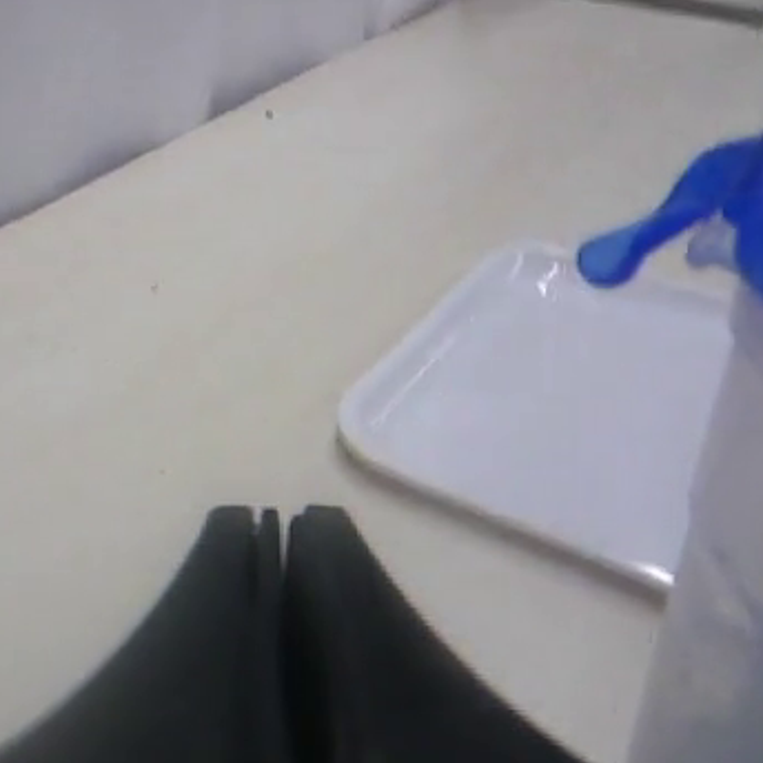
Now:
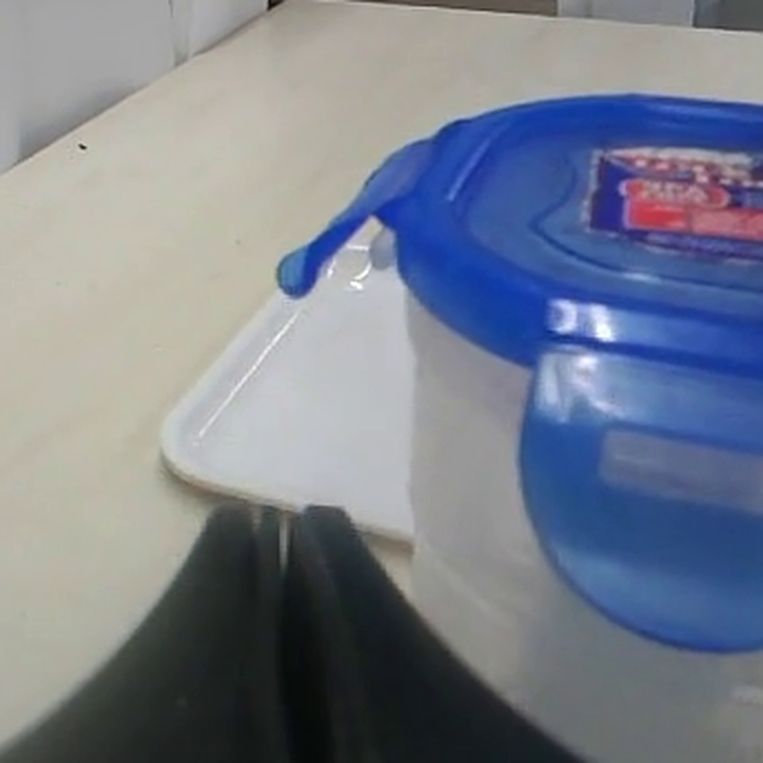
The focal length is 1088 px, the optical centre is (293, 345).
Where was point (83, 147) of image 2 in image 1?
[269, 114]
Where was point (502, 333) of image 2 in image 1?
out of view
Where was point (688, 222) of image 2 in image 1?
out of view
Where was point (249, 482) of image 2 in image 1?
[425, 473]
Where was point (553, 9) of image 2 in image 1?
[760, 21]
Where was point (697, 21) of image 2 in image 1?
out of view
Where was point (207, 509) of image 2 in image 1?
[380, 487]
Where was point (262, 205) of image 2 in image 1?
[446, 189]
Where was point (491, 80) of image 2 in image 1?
[690, 86]
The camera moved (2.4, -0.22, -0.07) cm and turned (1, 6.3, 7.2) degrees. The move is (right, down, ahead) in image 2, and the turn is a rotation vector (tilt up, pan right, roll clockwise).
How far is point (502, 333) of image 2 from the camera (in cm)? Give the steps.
Match in image 1: out of view, so can't triangulate
Estimated depth ≈ 11.6 cm
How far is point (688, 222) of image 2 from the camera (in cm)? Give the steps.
Match in image 1: out of view, so can't triangulate
Estimated depth ≈ 13.3 cm
